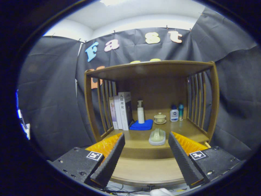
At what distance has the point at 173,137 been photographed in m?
0.108

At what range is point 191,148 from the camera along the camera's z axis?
0.068 metres

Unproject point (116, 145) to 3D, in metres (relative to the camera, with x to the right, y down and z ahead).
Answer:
(-0.023, 0.073, 0.102)

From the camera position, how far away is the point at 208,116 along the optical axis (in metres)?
0.708

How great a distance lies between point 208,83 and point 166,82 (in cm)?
62.9

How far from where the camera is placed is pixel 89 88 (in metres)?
0.381

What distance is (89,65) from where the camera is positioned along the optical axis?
41.63 inches

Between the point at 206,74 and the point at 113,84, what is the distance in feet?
3.336

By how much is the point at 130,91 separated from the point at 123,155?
19.80 inches

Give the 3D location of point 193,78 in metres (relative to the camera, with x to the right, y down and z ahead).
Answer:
(0.378, -0.140, 0.420)

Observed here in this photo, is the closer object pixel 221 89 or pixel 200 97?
pixel 200 97

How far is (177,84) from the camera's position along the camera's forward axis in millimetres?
567

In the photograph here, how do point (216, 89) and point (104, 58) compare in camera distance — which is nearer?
point (216, 89)

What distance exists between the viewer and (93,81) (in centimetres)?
102.8

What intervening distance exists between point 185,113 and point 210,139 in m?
0.365

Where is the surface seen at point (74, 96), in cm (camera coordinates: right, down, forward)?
(-81.4, -2.3, 104.8)

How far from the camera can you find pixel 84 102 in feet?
3.585

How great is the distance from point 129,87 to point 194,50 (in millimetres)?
995

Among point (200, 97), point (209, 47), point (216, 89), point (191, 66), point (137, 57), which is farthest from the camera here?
point (137, 57)

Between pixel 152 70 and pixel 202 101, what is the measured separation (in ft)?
1.087

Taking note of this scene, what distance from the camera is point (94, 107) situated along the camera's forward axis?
3.494 feet

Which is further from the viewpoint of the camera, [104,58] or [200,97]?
[104,58]

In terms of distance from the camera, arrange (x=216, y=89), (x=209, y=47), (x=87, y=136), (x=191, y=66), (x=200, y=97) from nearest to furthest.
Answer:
(x=216, y=89) < (x=191, y=66) < (x=200, y=97) < (x=209, y=47) < (x=87, y=136)
